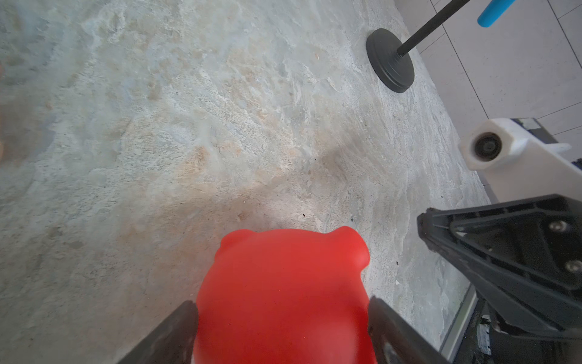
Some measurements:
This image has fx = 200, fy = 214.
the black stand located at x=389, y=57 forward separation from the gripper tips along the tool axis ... 35.5 centimeters
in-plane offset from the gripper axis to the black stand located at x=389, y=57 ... 18.6 centimeters right, 12.1 centimeters up
